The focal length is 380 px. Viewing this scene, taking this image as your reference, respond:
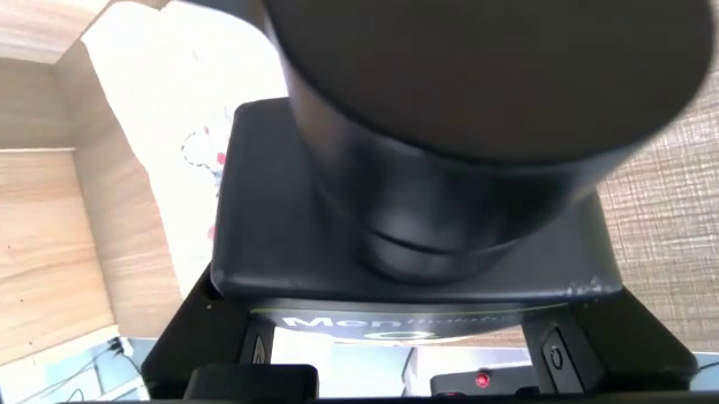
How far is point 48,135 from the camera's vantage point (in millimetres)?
587

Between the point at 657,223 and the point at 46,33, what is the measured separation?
0.742m

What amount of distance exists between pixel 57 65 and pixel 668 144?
0.804 metres

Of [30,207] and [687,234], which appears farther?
[30,207]

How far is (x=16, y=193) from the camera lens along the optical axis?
557mm

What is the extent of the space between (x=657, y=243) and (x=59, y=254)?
754 millimetres

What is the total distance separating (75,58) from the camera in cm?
57.0

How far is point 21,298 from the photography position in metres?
0.545

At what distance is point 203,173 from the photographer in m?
0.418

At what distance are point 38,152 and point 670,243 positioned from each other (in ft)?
2.593

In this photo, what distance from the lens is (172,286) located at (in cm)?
51.2

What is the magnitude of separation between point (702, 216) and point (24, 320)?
0.782 meters

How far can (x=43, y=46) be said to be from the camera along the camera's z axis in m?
0.558

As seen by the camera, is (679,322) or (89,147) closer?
(679,322)

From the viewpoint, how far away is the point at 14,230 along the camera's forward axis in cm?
55.0

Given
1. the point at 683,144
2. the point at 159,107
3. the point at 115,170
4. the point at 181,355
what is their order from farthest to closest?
the point at 115,170 → the point at 159,107 → the point at 683,144 → the point at 181,355

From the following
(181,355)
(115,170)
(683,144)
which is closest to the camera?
(181,355)

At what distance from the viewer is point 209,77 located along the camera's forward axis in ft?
1.233

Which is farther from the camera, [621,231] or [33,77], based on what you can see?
[33,77]

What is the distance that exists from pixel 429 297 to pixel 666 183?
0.223 meters

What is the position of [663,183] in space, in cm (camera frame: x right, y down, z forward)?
(17.7, -1.1, 21.8)

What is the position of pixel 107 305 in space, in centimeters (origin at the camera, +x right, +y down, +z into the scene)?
(-43.1, 17.8, 63.4)

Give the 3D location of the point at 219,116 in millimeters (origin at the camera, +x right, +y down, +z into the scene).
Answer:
(-147, -90, 393)
